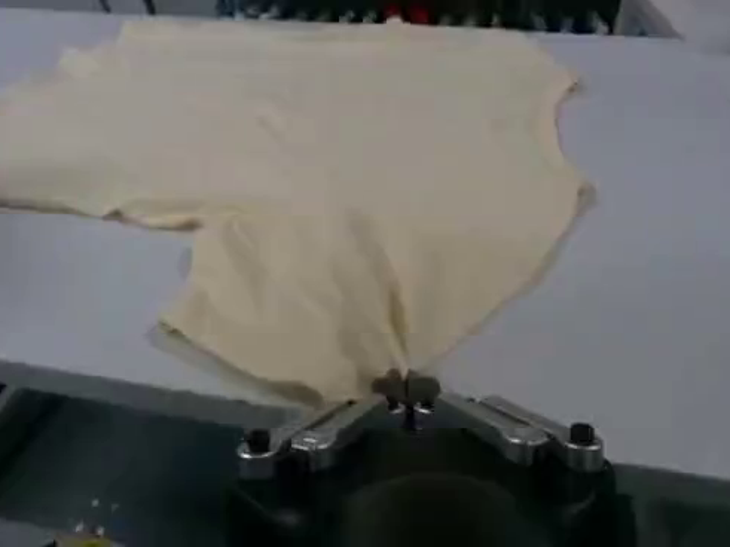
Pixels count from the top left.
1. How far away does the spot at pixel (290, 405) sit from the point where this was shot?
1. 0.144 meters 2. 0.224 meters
2. 0.224 meters
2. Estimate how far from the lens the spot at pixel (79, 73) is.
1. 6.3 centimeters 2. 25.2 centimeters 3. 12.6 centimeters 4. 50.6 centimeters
4. 50.6 centimeters
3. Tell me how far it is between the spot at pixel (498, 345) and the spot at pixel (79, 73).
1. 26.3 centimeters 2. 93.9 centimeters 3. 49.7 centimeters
3. 49.7 centimeters
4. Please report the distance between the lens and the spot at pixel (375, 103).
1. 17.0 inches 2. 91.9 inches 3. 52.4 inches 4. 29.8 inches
1. 17.0 inches
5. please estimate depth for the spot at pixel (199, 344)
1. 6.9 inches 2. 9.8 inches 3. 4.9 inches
2. 9.8 inches
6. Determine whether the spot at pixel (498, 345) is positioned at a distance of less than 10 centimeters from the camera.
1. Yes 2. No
2. No
